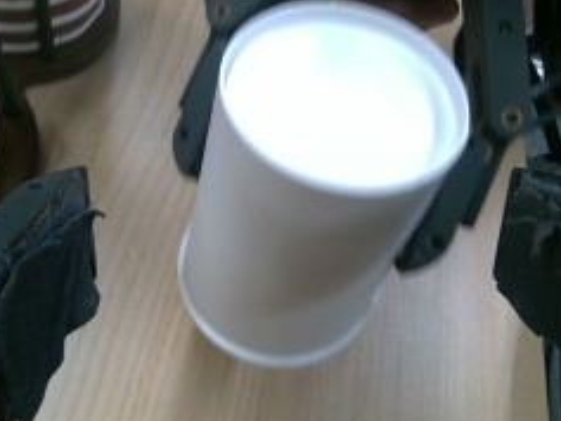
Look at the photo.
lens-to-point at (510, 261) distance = 10.0 centimetres
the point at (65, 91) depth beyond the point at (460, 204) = 12.1 centimetres
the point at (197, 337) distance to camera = 22.2 centimetres
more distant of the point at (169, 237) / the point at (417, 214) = the point at (169, 237)
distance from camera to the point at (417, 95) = 11.8 centimetres
